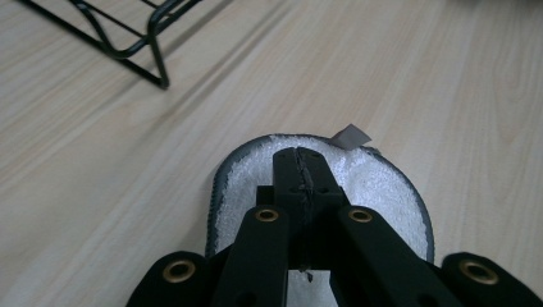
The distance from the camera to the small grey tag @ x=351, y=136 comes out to 13 cm.
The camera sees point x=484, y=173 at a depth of 16 cm.
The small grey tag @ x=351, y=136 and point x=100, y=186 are 12 cm apart.
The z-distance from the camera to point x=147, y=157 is 13 cm.
